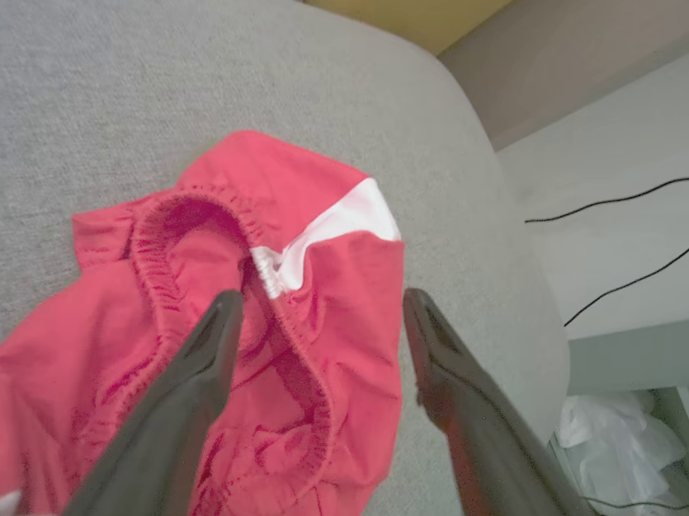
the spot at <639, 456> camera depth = 85.4 centimetres
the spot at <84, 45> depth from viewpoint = 19.4 centimetres
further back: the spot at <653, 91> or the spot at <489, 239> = The spot at <653, 91>
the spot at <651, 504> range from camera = 84.0 centimetres
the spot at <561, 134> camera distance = 89.2 centimetres
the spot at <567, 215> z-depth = 94.1 centimetres
